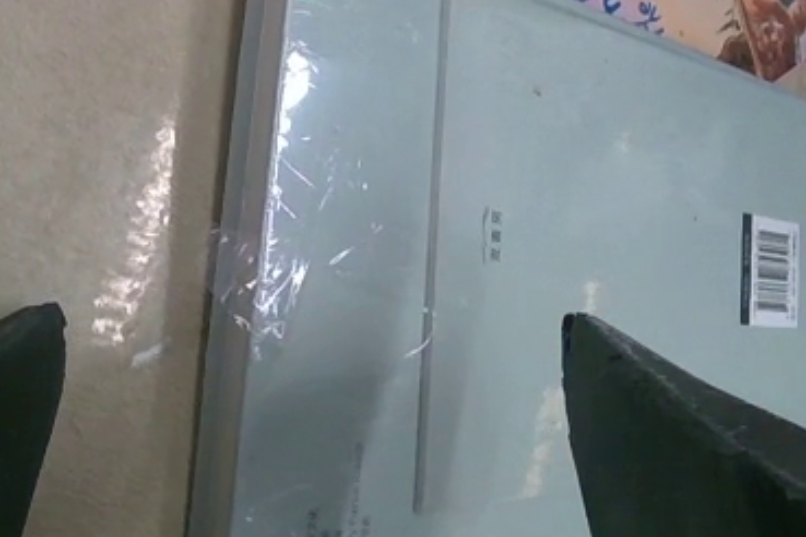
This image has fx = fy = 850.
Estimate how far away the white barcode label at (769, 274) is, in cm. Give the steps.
Actual size: about 3.2 cm
Opposite edges: (769, 219), (769, 326)
Size in the image = 326 - 219 = 107 px
Distance = focal length * actual size / size in the image = 850 * 3.2 / 107 = 25.4 cm
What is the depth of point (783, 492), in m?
0.08
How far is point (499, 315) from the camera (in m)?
0.19
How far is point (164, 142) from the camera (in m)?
0.17
